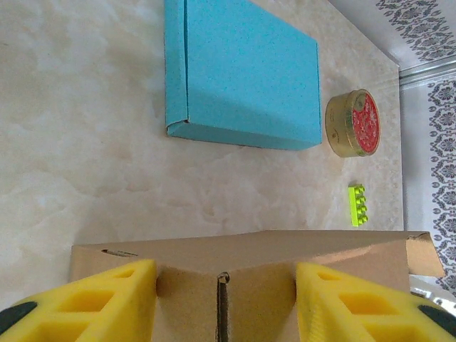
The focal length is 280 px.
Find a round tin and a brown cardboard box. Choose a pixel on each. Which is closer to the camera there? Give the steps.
Round tin: at (352, 122), depth ~ 37.9 cm
Brown cardboard box: at (225, 288), depth ~ 7.6 cm
Compare the depths: 7.6 < 37.9
Answer: brown cardboard box
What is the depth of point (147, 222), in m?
0.220
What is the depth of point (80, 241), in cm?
18.8
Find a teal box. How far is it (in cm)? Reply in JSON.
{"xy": [243, 85], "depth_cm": 25.5}
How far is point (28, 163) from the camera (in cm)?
17.1
